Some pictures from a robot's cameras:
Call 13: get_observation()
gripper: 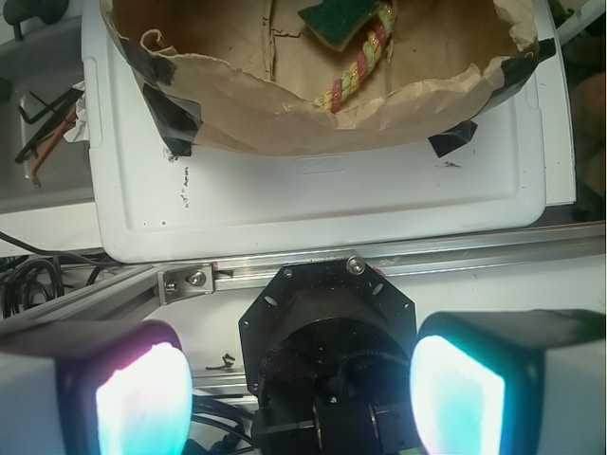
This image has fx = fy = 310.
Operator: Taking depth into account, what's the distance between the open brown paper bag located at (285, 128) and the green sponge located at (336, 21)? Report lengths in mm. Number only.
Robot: 126
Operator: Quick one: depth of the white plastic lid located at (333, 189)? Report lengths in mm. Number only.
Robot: 272
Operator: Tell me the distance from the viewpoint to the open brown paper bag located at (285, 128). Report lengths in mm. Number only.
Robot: 156
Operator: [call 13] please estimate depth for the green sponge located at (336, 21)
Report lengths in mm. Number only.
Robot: 221
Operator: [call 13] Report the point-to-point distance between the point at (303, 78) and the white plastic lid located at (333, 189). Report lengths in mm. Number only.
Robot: 96
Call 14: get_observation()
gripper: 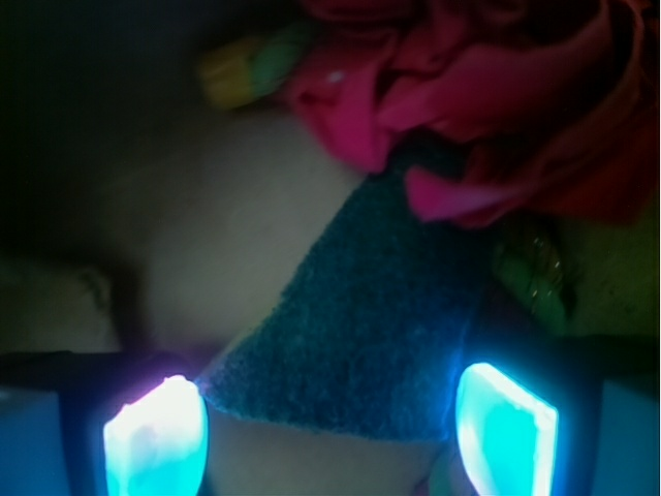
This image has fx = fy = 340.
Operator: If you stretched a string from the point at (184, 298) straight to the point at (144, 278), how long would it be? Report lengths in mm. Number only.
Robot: 13
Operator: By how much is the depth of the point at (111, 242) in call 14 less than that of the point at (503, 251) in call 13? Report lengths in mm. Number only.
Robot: 176
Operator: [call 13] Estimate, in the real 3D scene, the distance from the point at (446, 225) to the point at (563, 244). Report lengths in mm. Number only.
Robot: 118
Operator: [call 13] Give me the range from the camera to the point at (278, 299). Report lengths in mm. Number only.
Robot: 272
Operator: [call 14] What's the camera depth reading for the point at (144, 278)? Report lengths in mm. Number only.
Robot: 98
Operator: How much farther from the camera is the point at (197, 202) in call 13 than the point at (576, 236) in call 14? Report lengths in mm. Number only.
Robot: 191
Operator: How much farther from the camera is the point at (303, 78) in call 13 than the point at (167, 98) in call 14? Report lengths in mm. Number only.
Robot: 166
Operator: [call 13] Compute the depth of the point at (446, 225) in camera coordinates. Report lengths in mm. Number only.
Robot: 268
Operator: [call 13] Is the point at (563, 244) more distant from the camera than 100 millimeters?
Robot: Yes.
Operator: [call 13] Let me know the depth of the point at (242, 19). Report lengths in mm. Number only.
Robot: 253
